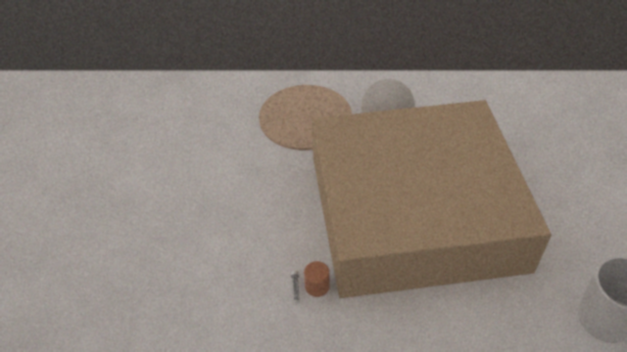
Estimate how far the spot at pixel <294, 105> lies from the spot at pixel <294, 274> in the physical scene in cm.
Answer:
22.6cm
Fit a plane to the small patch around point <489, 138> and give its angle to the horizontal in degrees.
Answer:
0°
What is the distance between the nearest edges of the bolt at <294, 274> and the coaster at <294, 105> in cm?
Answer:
15.4cm
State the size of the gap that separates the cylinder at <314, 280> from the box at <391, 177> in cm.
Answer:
0.6cm
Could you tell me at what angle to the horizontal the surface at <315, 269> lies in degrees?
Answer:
0°
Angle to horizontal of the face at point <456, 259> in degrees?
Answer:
90°
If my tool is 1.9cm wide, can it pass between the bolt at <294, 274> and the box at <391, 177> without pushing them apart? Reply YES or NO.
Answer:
YES
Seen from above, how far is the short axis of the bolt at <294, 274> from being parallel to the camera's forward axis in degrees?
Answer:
85°
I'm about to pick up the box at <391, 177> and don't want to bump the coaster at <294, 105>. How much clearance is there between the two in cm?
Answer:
1.3cm
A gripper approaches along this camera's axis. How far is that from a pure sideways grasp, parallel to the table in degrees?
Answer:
48°
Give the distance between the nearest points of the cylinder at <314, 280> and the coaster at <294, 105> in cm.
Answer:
15.6cm
